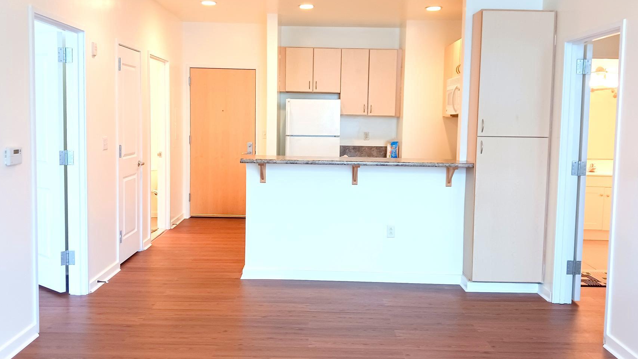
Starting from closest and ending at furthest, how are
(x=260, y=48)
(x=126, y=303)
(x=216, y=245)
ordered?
(x=126, y=303) → (x=216, y=245) → (x=260, y=48)

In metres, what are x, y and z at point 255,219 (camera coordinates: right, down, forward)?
(-0.51, 0.33, 4.28)

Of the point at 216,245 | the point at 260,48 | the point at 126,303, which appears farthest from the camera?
the point at 260,48

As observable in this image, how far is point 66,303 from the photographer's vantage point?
3608 mm

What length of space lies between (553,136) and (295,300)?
2.21 meters

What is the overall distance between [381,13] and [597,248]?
340 cm

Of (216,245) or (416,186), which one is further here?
(216,245)

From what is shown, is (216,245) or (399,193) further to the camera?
(216,245)

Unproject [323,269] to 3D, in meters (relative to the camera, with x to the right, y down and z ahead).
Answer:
(0.04, 0.73, 4.31)

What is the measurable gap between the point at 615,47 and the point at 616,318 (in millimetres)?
2579

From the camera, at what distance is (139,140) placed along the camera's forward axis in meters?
4.92

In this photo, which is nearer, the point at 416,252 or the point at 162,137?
the point at 416,252

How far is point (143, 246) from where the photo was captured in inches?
203

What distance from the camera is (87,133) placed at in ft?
12.2

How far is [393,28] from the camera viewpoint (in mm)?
6400

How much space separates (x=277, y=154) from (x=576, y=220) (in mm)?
3589

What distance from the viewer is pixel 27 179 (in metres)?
2.91

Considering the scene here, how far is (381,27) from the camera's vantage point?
634 centimetres

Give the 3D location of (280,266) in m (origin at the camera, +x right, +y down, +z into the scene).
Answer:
(-0.31, 0.71, 4.31)

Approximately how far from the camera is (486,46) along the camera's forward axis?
3.83 m

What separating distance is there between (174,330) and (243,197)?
3.66 meters

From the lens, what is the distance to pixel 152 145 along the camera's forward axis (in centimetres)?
658

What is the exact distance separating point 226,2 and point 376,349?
12.2ft
